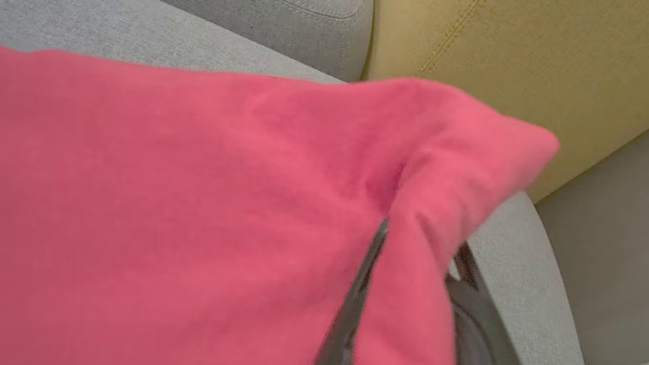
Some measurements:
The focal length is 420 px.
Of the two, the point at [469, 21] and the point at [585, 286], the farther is the point at [585, 286].
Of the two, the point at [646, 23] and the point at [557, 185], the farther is the point at [557, 185].
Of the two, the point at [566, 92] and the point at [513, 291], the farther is the point at [566, 92].
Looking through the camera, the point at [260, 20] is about 42.5 centimetres away.
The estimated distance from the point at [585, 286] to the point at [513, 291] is 25.4 centimetres.
